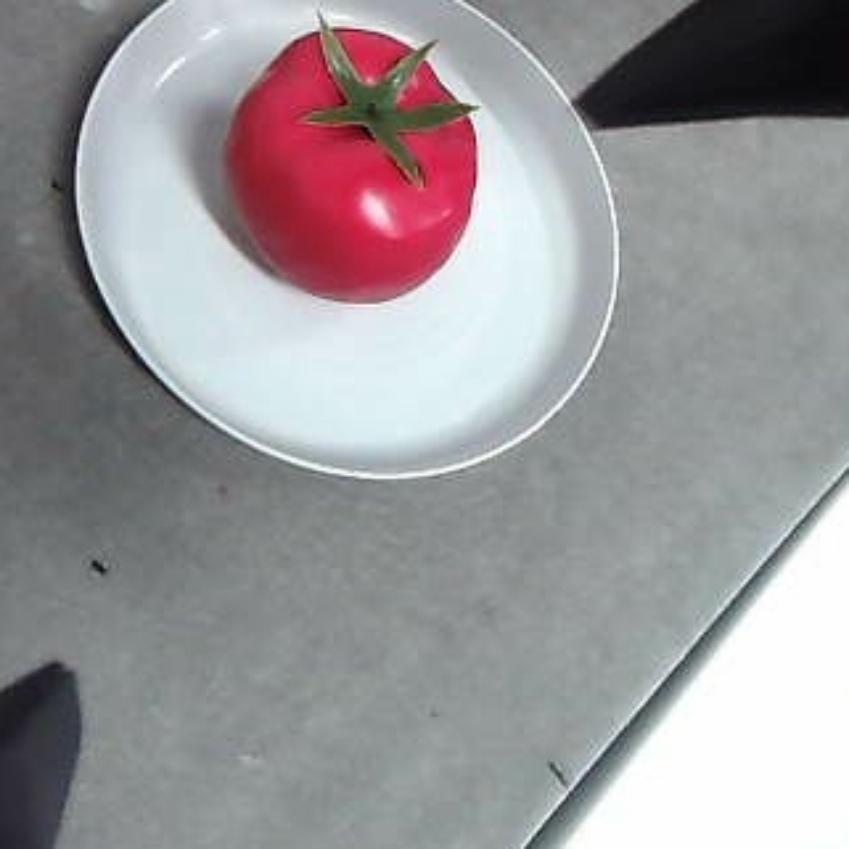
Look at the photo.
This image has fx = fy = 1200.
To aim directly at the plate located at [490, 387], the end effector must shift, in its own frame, down.
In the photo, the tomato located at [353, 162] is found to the left of the gripper.
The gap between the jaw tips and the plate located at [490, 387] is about 29.6 cm.
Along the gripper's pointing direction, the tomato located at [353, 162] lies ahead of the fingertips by 25.5 cm.
